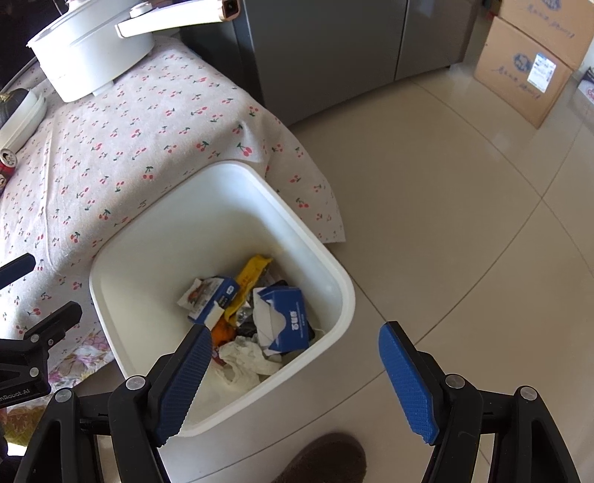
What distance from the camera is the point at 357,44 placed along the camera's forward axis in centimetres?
47.3

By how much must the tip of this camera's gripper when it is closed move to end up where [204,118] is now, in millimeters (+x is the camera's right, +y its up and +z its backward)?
(-95, 170, -114)

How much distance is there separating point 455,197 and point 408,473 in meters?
0.599

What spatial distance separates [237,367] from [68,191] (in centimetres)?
34.5

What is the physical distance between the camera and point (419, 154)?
607 mm

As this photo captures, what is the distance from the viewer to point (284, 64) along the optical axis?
1.418ft

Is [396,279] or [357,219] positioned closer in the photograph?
[396,279]

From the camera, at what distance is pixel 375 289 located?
48.3 cm

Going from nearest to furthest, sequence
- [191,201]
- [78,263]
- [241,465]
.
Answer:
[78,263]
[191,201]
[241,465]

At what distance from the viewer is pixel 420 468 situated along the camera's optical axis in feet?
1.155

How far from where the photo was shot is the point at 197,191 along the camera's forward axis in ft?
0.938

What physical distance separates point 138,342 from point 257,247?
241mm

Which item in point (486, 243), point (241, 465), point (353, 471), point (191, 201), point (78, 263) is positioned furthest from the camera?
point (486, 243)

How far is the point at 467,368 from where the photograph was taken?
41.4 cm

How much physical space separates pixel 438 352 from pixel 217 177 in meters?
0.461

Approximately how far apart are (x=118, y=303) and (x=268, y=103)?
0.447 meters

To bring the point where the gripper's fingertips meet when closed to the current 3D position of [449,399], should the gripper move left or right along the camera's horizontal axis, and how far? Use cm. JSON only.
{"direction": "right", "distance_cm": 4.3}

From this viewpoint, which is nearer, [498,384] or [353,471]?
[353,471]

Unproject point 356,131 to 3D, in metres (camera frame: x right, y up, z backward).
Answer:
(0.147, 0.299, -0.637)

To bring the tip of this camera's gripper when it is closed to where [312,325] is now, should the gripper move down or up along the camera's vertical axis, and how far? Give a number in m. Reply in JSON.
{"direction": "down", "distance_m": 0.083}

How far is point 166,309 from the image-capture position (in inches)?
15.15

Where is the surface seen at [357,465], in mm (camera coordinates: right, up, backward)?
(95, -342, -328)

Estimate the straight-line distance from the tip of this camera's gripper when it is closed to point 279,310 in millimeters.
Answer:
264

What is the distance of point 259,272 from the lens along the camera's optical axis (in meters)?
0.424

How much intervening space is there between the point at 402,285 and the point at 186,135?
1.413 ft

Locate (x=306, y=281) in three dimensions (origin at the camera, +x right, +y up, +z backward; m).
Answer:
(0.011, -0.037, -0.327)
